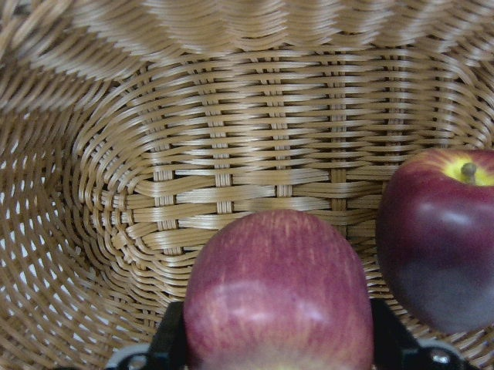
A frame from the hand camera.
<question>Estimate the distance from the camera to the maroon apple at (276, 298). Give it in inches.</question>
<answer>I'd estimate 4.6 inches.</answer>
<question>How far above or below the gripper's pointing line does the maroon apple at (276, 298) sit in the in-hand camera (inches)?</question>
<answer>Target offset 1.0 inches up.</answer>
